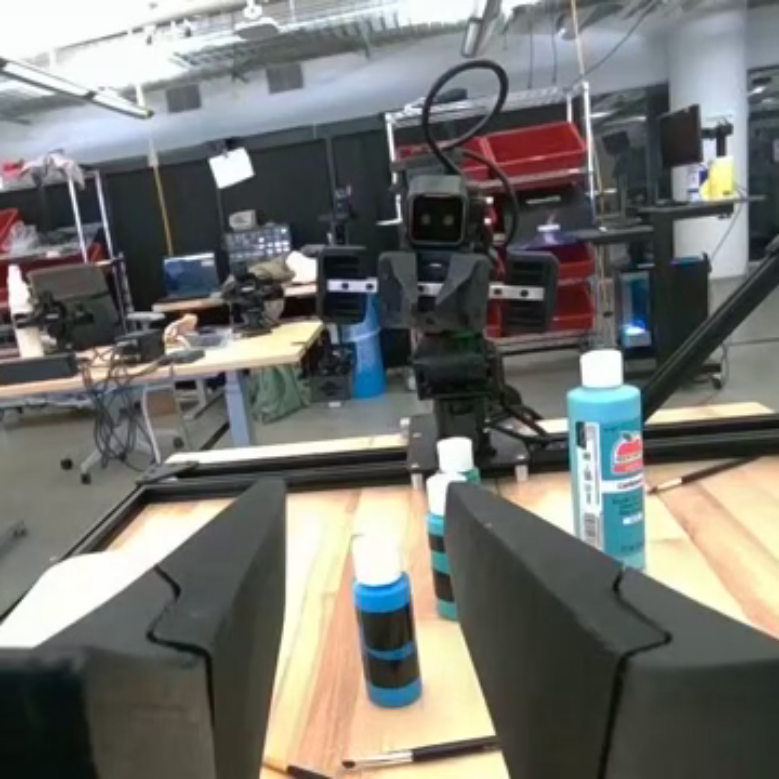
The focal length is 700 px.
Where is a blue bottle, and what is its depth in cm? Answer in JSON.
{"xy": [600, 401], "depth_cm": 44.2}
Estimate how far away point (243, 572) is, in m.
0.074
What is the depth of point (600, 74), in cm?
455.6
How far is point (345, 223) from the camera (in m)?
4.616
